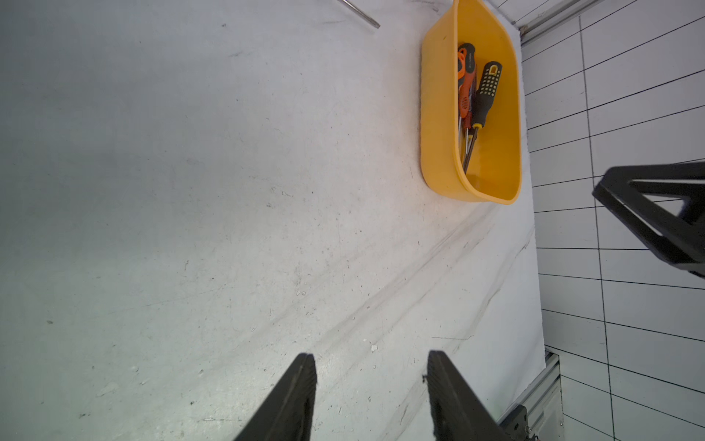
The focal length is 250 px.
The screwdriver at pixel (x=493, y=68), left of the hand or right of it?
Right.
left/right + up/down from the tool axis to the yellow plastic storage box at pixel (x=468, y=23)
Right by 143 mm, then up by 160 mm.
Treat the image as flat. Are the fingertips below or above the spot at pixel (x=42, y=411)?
Above.
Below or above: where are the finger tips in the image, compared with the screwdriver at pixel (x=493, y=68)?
Below.
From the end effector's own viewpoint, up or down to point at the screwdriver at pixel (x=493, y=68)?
Up.
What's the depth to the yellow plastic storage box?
334 mm.
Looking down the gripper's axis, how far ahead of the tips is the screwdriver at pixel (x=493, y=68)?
349 mm.
